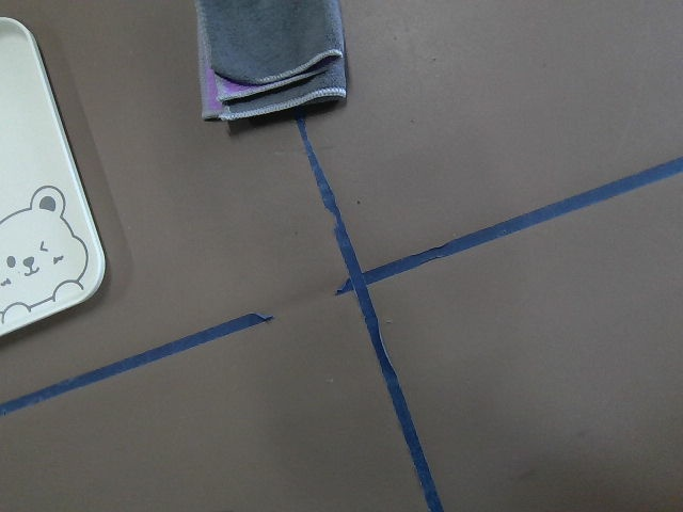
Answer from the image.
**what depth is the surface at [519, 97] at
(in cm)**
It's roughly 36.5 centimetres from the lens.

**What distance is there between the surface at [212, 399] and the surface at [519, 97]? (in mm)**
Best guess: 332 millimetres.

